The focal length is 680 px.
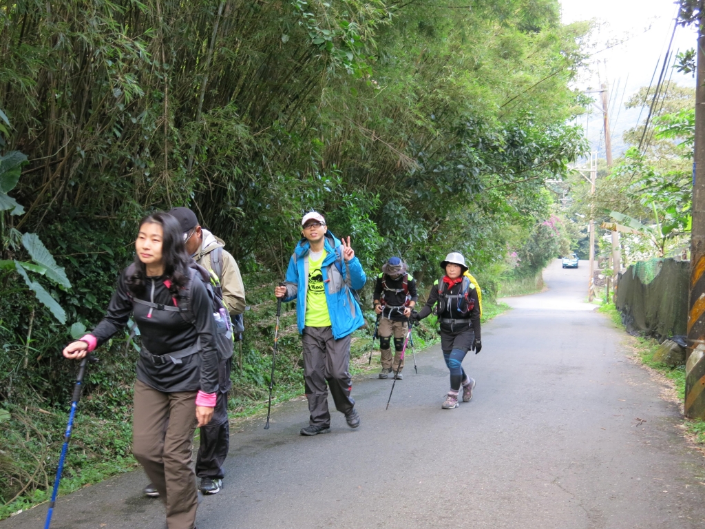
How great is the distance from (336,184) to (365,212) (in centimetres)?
192

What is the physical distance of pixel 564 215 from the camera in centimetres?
6022

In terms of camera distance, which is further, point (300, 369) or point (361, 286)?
point (300, 369)

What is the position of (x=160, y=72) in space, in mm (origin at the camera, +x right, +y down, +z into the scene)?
(-1790, -1784, 6344)

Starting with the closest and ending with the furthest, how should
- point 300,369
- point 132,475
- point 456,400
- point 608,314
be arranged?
point 132,475 < point 456,400 < point 300,369 < point 608,314

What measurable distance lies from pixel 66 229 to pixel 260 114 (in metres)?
2.51

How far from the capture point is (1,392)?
19.3 feet

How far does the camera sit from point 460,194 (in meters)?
14.0

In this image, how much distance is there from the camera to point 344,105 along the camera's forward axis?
365 inches

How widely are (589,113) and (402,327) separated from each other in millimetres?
19587

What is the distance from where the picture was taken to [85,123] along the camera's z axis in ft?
19.8

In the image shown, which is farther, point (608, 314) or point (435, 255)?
point (608, 314)

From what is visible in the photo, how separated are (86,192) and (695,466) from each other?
19.7 feet

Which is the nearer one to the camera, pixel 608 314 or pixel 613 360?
pixel 613 360

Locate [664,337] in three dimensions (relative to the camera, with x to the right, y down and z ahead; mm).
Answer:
(6082, 1418, 13312)

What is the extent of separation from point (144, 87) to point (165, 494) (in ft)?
12.4

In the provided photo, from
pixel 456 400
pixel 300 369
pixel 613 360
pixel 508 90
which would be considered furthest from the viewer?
pixel 508 90

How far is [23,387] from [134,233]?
1.80 m

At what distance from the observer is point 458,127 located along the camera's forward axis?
1328 cm

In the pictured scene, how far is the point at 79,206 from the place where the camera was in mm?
6703

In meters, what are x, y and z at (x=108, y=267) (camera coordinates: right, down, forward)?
(-2.52, 0.03, 7.04)

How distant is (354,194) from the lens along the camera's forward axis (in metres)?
11.4

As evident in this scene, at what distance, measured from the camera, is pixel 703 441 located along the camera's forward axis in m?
6.48
